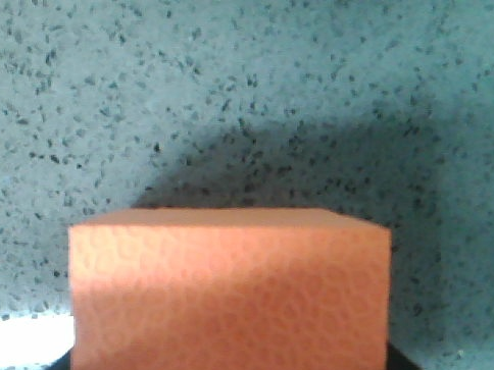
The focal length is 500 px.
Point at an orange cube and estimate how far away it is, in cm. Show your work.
Position in the image: (230, 351)
Edges: (72, 349), (386, 349)
Size in pixels = 386 − 72 = 314 px
Actual size ≈ 5.8 cm
Distance from the camera = focal length × actual size ÷ size in pixels = 500 × 5.8 ÷ 314 = 9.2 cm
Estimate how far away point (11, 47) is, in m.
0.146
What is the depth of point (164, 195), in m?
0.153
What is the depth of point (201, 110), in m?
0.150
